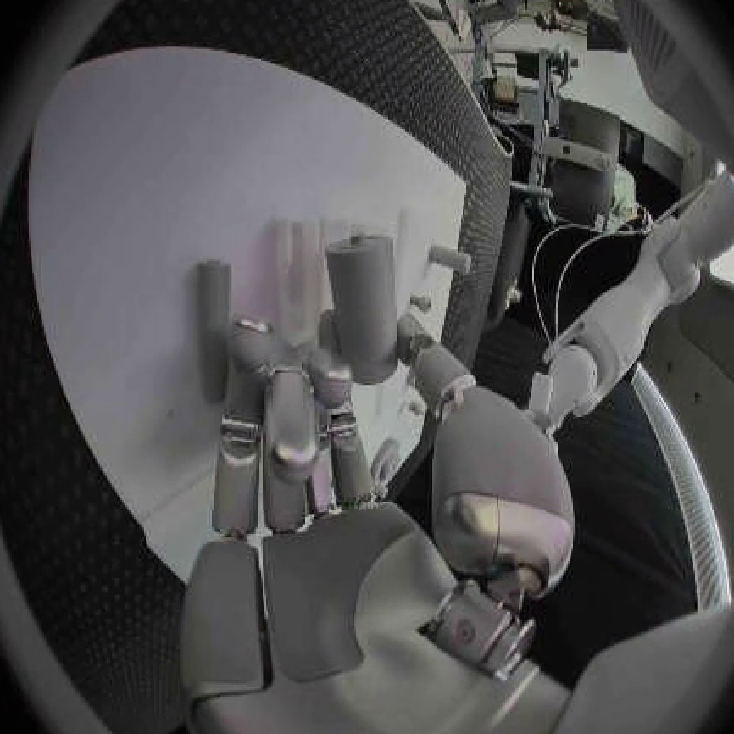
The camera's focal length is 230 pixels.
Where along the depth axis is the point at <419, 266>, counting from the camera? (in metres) 0.223m.
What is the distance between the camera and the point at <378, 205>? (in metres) That's 0.152m.
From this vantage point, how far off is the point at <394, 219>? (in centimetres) That's 16.9cm.
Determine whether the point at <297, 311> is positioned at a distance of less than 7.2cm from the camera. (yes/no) no
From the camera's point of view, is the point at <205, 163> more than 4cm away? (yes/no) yes
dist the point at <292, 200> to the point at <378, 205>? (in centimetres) About 7.2cm, straight-line.
